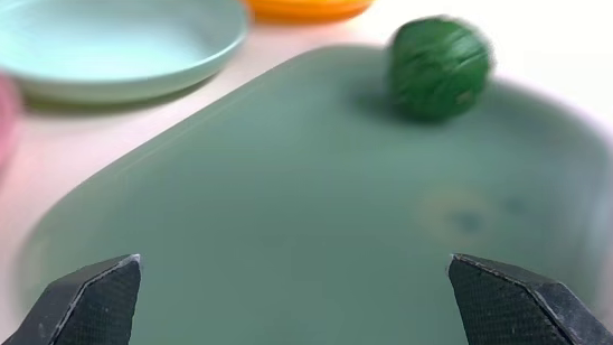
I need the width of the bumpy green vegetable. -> 5.6 centimetres
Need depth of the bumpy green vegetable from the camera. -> 23.3 centimetres
